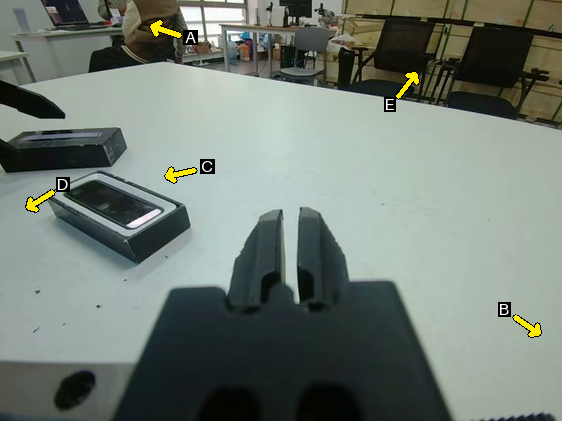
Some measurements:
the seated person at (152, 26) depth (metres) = 1.856
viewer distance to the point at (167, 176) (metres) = 0.281
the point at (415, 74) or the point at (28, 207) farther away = point at (415, 74)
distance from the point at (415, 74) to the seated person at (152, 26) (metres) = 2.269
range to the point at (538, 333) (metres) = 0.153
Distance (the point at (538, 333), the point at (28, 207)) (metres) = 0.397
